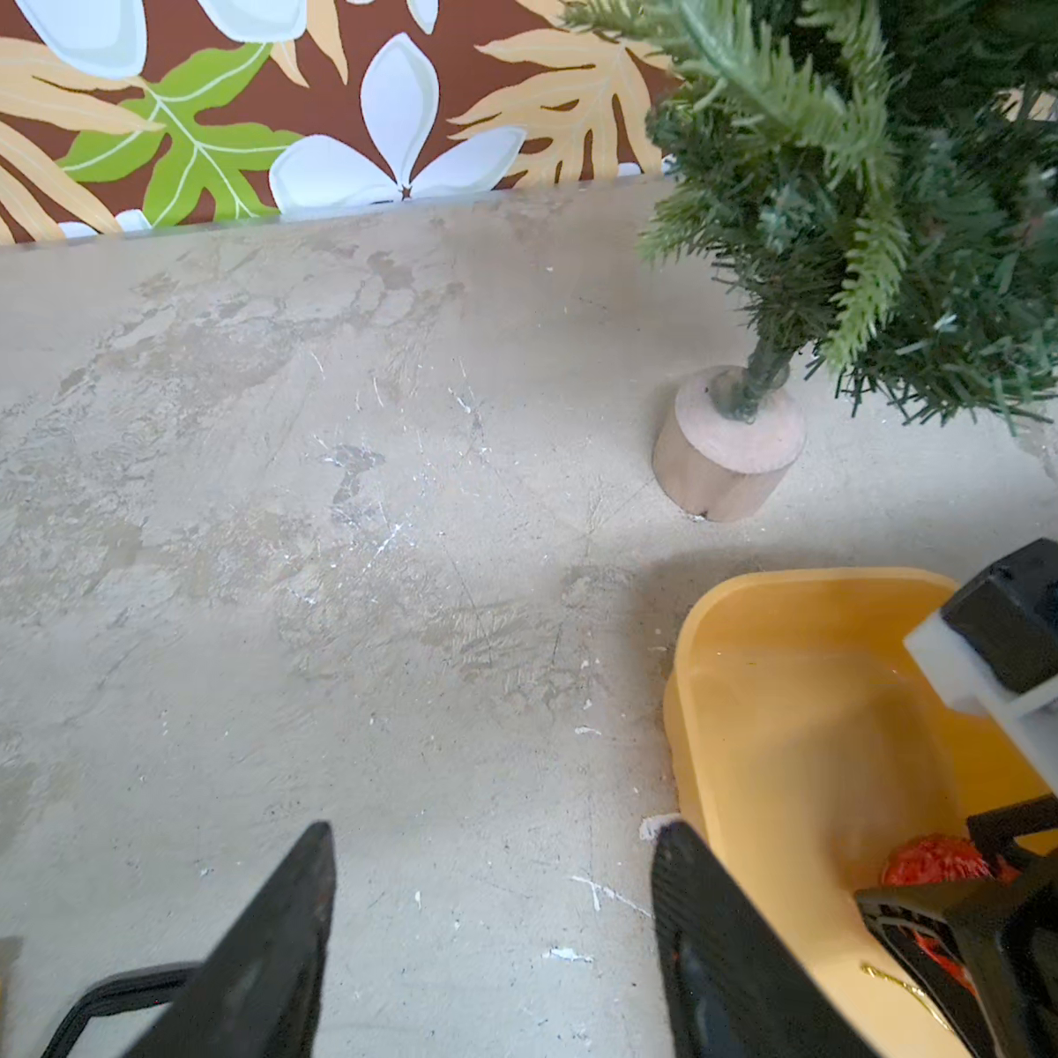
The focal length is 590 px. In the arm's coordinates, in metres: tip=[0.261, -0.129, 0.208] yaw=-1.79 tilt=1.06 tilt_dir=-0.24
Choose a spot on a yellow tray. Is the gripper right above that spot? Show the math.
Yellow tray: at (829, 762)
Going straight down, the gripper lands at: (475, 915)
Offset right in the picture ~ 0.175 m
Offset up in the picture ~ 0.061 m
Picture right, in the arm's axes = (cos(yaw), sin(yaw)) = (cos(-1.79), sin(-1.79)) = (-0.217, -0.976)
Picture up, in the arm's axes = (-sin(yaw), cos(yaw)) = (0.976, -0.217)
Move = offset right * picture right + offset up * picture up = 0.175 * (-0.217, -0.976) + 0.061 * (0.976, -0.217) = (0.022, -0.184) m
New position = tip + move = (0.261, -0.129) + (0.022, -0.184) = (0.283, -0.313) m
Length of the move = sqrt(0.022**2 + (-0.184)**2) = 0.185 m
Lined up (within 0.02 m)? 0.185 >= 0.02, so no
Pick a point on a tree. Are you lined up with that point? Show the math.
Tree: at (957, 174)
Going straight down, the gripper lands at: (475, 915)
Offset right in the picture ~ 0.118 m
Offset up in the picture ~ 0.146 m
Picture right, in the arm's axes = (cos(yaw), sin(yaw)) = (cos(-1.79), sin(-1.79)) = (-0.217, -0.976)
Picture up, in the arm's axes = (-sin(yaw), cos(yaw)) = (0.976, -0.217)
Move = offset right * picture right + offset up * picture up = 0.118 * (-0.217, -0.976) + 0.146 * (0.976, -0.217) = (0.117, -0.147) m
New position = tip + move = (0.261, -0.129) + (0.117, -0.147) = (0.378, -0.276) m
Length of the move = sqrt(0.117**2 + (-0.147)**2) = 0.188 m
Lined up (within 0.02 m)? 0.188 >= 0.02, so no
